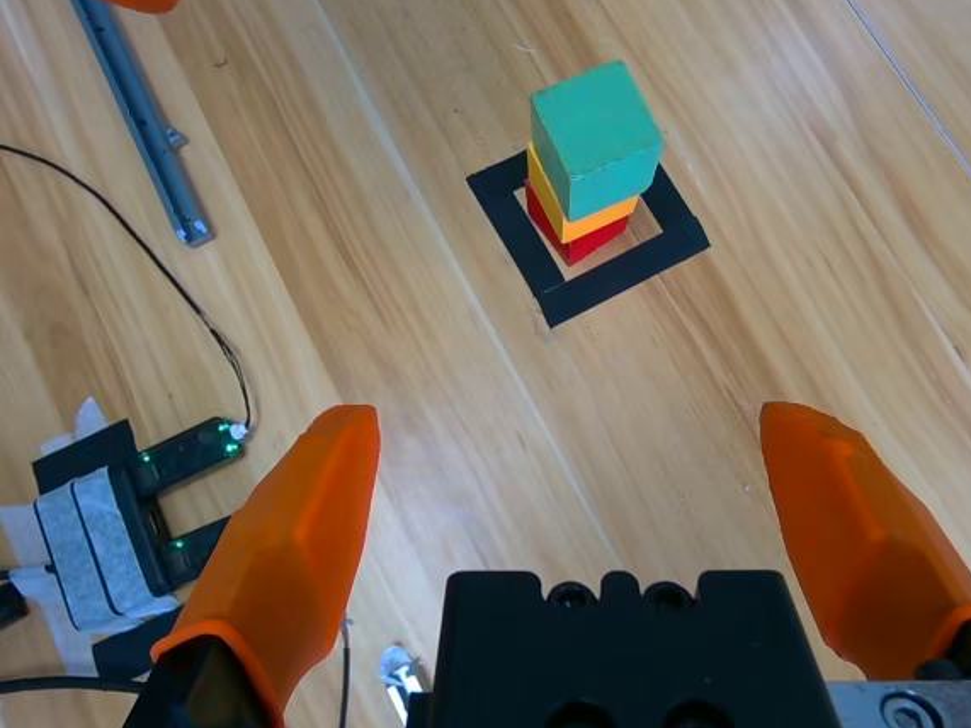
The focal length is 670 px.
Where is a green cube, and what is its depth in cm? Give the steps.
Position in the image: (599, 142)
Endpoints: (571, 79), (623, 199)
Apparent span = sqrt((623 - 571)^2 + (199 - 79)^2) = 131 px
True span: about 5.2 cm
Depth = focal length * true span / apparent span = 670 * 5.2 / 131 = 26.6 cm
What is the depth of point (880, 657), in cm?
10.3
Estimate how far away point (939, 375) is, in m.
0.360
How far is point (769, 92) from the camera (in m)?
0.390
